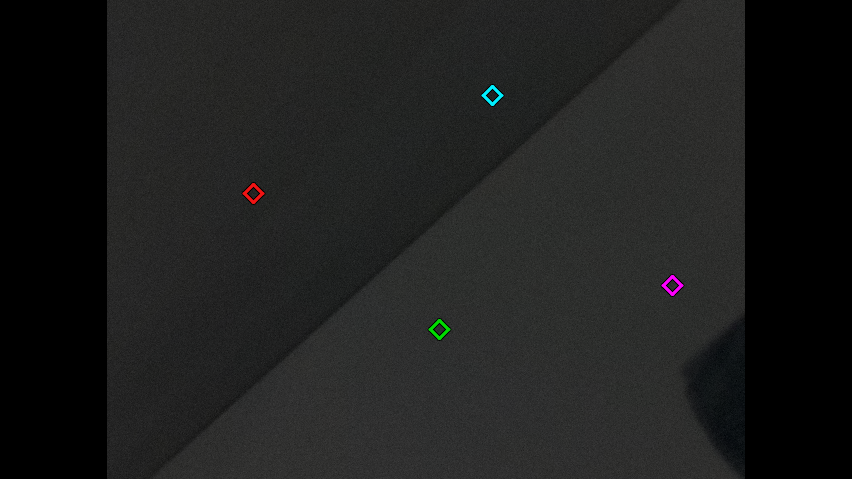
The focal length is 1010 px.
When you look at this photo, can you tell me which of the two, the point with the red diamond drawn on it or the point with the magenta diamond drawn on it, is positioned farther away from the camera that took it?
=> the point with the red diamond drawn on it
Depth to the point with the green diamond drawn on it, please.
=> approximately 429 millimeters
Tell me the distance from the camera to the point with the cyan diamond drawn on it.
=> approximately 445 millimeters
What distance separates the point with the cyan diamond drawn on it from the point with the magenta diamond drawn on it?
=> approximately 128 millimeters
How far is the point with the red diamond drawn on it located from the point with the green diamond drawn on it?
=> approximately 116 millimeters
